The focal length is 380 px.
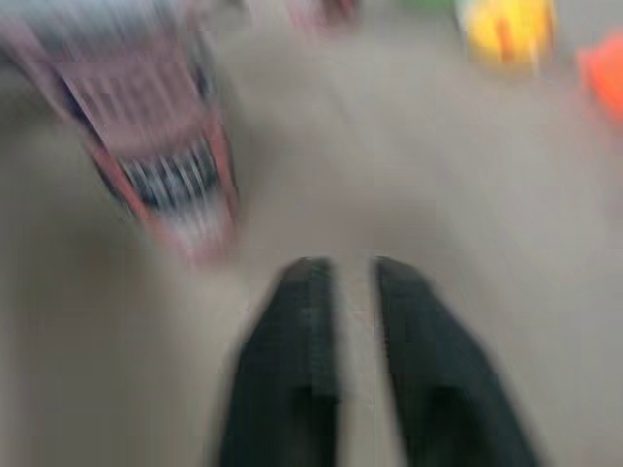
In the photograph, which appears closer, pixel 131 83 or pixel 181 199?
pixel 131 83

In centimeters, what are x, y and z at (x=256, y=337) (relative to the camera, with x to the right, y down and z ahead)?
(-1.0, 1.8, 6.6)

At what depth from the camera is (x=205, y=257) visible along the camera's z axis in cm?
22.5

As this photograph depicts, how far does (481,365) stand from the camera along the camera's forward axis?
0.06 meters

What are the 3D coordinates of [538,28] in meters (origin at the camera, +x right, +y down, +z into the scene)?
(0.170, -0.155, 0.284)

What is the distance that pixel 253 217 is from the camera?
9.56 inches

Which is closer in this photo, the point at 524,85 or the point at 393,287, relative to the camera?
the point at 393,287

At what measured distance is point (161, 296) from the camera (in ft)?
0.71

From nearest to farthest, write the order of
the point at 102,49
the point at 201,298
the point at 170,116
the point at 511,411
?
the point at 511,411, the point at 102,49, the point at 170,116, the point at 201,298

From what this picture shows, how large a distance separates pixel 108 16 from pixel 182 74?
1.12 inches

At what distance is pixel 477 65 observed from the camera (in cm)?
31.6

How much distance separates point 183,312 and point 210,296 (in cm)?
1.7

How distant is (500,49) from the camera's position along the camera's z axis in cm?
29.8

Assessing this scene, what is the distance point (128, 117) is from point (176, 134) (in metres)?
0.02

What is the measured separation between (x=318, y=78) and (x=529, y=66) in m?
0.17

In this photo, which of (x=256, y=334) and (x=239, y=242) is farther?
(x=239, y=242)

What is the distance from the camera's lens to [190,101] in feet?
0.47

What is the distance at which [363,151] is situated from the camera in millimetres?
271

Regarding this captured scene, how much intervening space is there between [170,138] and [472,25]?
280 millimetres

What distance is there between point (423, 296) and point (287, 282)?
27 millimetres

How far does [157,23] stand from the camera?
0.11 meters

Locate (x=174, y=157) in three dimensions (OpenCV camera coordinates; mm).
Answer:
(-57, -32, 158)

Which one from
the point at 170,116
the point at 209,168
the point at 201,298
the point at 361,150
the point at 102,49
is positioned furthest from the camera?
the point at 361,150
